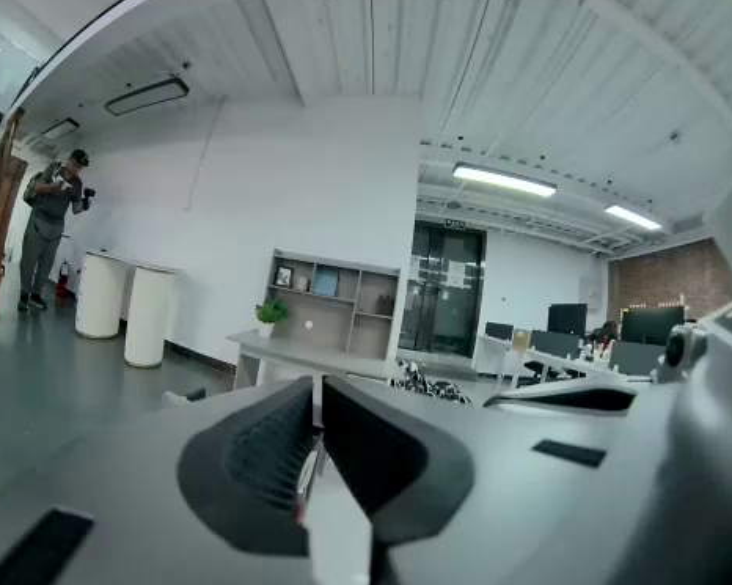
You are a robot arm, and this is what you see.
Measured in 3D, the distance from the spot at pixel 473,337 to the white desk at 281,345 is 147.2 inches.
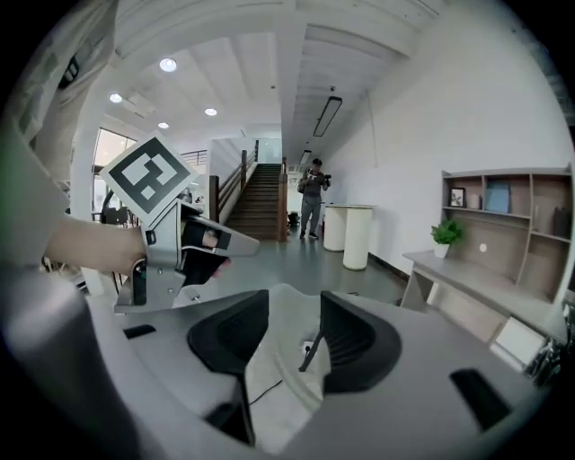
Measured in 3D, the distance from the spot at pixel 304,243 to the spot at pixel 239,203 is 90.9 inches.
